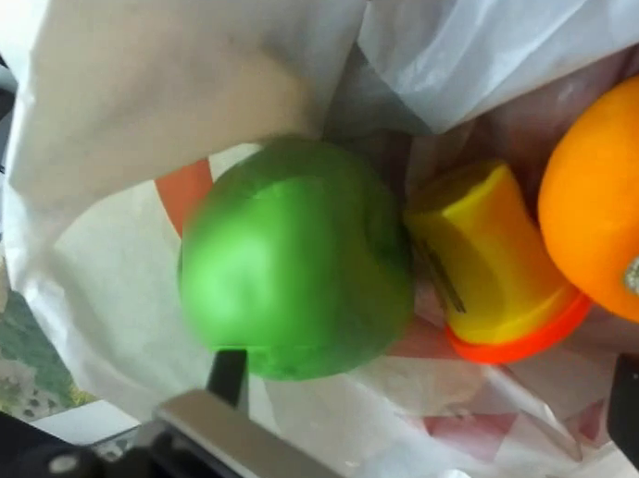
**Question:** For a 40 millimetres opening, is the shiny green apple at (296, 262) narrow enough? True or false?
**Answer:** false

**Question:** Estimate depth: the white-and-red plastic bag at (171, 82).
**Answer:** 173 millimetres

